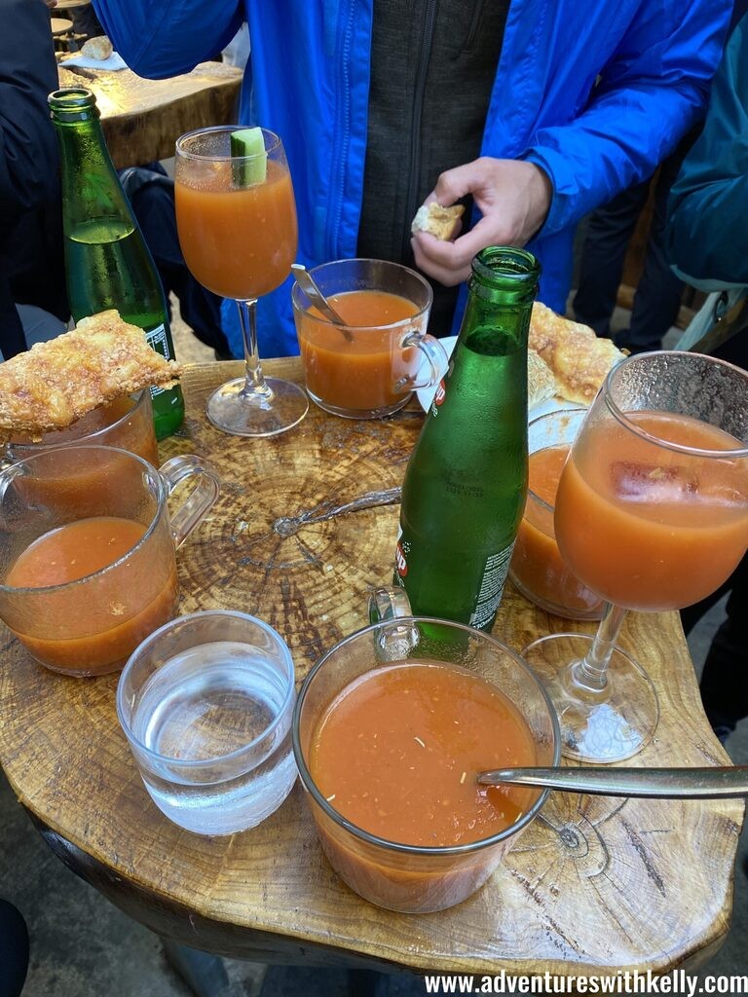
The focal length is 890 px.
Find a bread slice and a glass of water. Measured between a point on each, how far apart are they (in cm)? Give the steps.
Bread slice: at (572, 354), depth: about 52.6 cm
Glass of water: at (212, 720), depth: about 36.3 cm
Difference in the image plane: about 25.3 cm
Depth difference = 52.6 - 36.3 = 16.3 cm
Total distance = sqrt(difference in the image plane^2 + depth difference^2) = sqrt(25.3^2 + 16.3^2) = 30.1 cm
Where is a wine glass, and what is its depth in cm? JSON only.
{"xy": [241, 259], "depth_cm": 46.5}
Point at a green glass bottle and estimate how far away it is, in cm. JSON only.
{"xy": [472, 453], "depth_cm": 36.9}
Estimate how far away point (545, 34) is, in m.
0.538
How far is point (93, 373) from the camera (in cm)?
40.7
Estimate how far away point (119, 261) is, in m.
0.467
